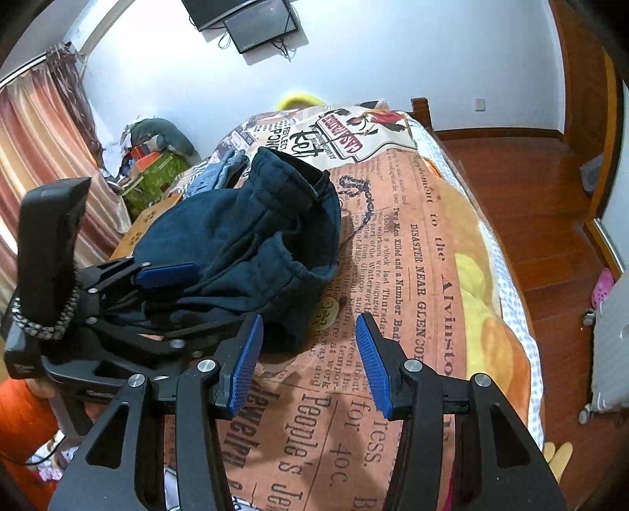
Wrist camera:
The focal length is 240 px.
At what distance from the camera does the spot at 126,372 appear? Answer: 8.1 cm
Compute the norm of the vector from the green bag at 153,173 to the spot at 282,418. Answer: 182.0 cm
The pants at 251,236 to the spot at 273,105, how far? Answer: 155.8 cm
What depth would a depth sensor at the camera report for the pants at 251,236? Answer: 19.4 cm
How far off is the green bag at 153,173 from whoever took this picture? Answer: 141.0 cm
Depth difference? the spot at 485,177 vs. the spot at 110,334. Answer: 90.9 cm
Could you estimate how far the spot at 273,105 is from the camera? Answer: 136.5 cm
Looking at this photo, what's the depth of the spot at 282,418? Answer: 15.9 cm
